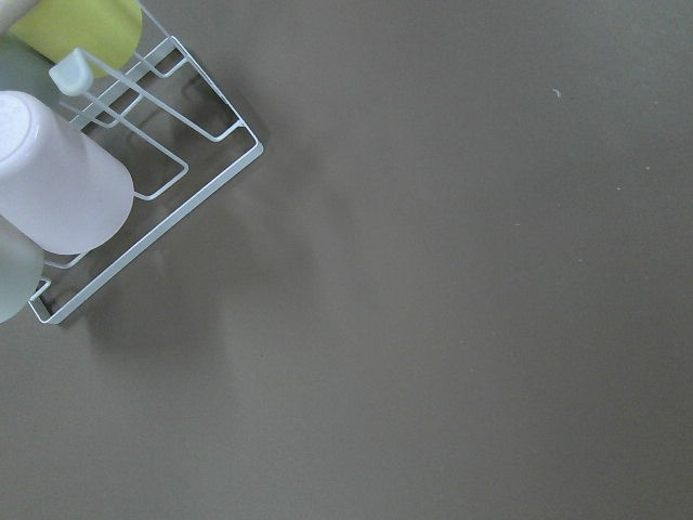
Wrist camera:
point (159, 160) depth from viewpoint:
42.1 cm.
